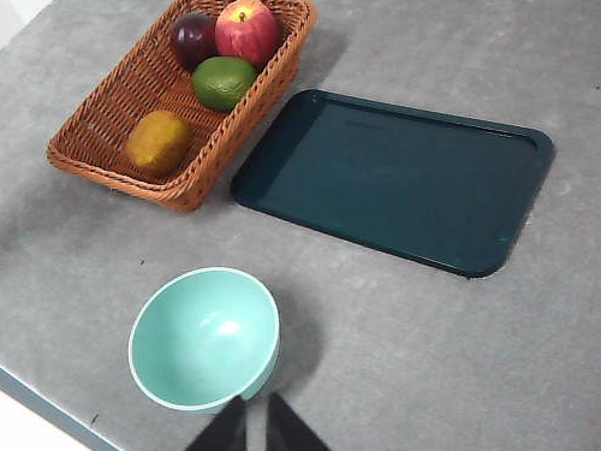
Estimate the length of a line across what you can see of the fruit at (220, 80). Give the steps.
Real size ≈ 5.9 cm
Endpoints: (203, 104), (237, 58)
Size in pixels = √((237 - 203)² + (104 - 58)²) = 57 px
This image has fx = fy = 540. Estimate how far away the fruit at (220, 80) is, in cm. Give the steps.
Depth = focal length × real size / size in pixels = 540 × 5.9 / 57 = 55.9 cm
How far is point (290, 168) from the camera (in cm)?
54.3
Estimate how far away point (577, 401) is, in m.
0.37
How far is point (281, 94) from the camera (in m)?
0.61
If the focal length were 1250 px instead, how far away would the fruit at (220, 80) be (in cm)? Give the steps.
Depth = focal length × real size / size in pixels = 1250 × 5.9 / 57 = 129.4 cm
